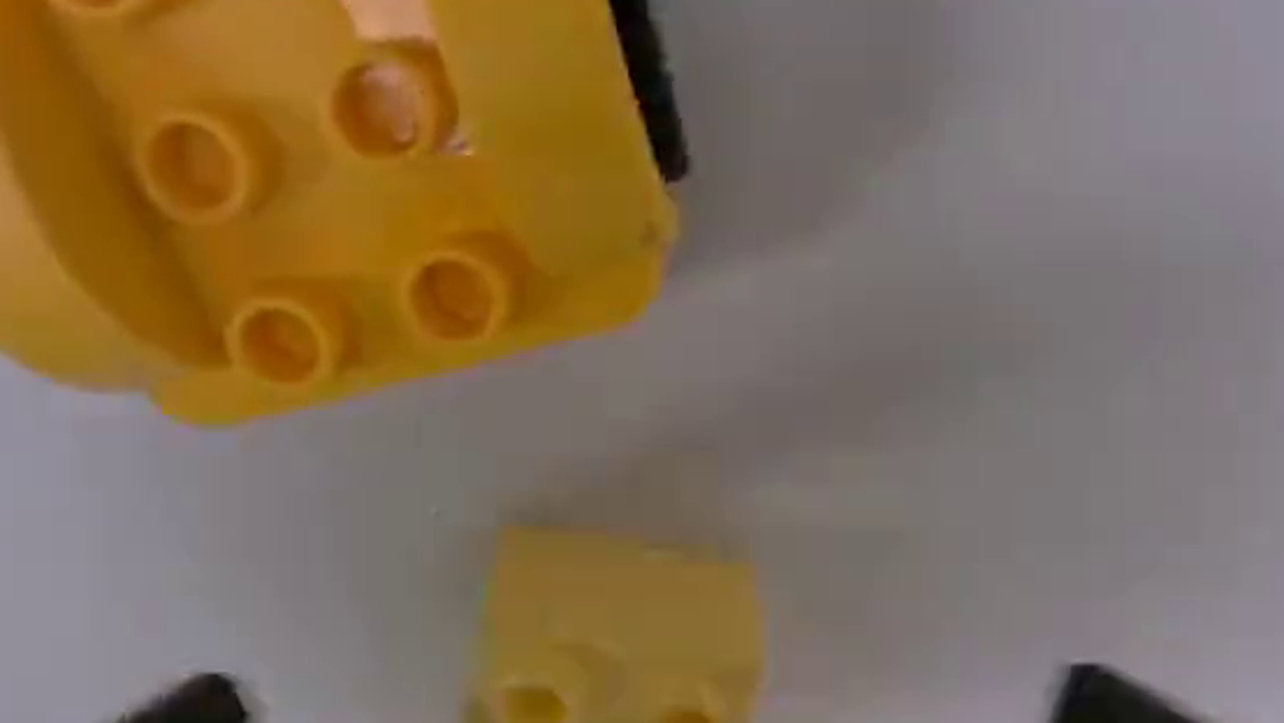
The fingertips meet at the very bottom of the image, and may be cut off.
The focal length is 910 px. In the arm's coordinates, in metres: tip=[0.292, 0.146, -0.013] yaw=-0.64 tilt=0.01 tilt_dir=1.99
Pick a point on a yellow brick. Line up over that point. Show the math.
Yellow brick: at (610, 689)
Going straight down, the gripper lands at: (654, 697)
Gap right in the picture ≈ -0.005 m
Gap up in the picture ≈ 0.001 m
Picture right, in the arm's axes = (cos(yaw), sin(yaw)) = (cos(-0.64), sin(-0.64)) = (0.802, -0.597)
Picture up, in the arm's axes = (-sin(yaw), cos(yaw)) = (0.597, 0.802)
Move = gap right × picture right + gap up × picture up = -0.005 × (0.802, -0.597) + 0.001 × (0.597, 0.802) = (-0.003, 0.004) m
Goal = tip + move = (0.292, 0.146) + (-0.003, 0.004) = (0.289, 0.150) m
Length of the move = √((-0.003)² + 0.004²) = 0.005 m
Lined up to begin with (within 0.02 m)? 0.005 < 0.02, so yes
